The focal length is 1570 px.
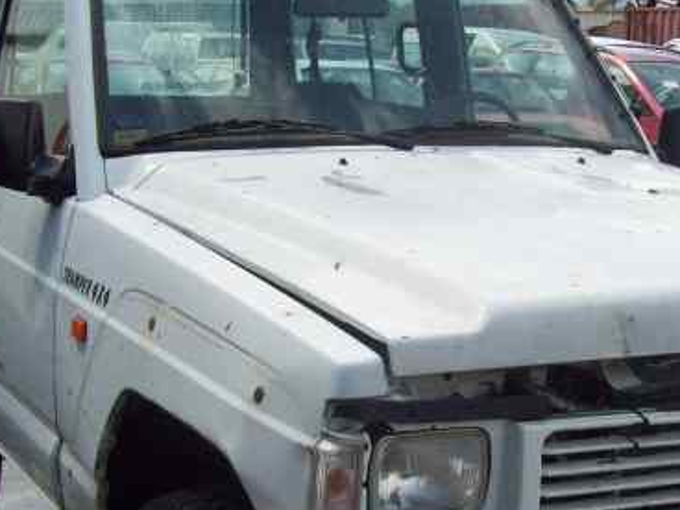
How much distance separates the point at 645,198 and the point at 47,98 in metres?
1.64

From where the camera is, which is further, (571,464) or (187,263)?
(187,263)

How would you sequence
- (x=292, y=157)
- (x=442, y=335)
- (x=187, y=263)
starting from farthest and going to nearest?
1. (x=292, y=157)
2. (x=187, y=263)
3. (x=442, y=335)

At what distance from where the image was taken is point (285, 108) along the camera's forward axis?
416 cm

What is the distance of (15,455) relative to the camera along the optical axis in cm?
431

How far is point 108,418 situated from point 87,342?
21 cm

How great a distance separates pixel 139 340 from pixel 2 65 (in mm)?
1745

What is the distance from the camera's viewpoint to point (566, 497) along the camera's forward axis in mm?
2742

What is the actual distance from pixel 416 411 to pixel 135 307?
937 mm

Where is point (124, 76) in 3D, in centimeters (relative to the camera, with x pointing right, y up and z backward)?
(-54, 44, -405)

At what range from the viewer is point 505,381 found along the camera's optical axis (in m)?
2.78

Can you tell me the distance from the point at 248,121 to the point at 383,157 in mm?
356

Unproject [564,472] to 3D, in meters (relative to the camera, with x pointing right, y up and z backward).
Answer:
(0.39, -0.38, -2.72)

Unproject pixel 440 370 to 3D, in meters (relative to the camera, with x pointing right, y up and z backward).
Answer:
(0.17, -0.20, -2.68)

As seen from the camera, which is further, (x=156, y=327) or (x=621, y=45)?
(x=621, y=45)

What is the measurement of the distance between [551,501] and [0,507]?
376cm

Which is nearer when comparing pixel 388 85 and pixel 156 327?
pixel 156 327

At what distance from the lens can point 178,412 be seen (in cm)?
309

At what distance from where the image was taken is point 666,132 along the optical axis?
15.7 ft

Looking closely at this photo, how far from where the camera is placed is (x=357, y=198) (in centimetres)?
360

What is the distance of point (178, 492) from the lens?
3.21 m

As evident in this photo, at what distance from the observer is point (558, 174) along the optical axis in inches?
160

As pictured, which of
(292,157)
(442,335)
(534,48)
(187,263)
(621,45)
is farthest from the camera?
(621,45)
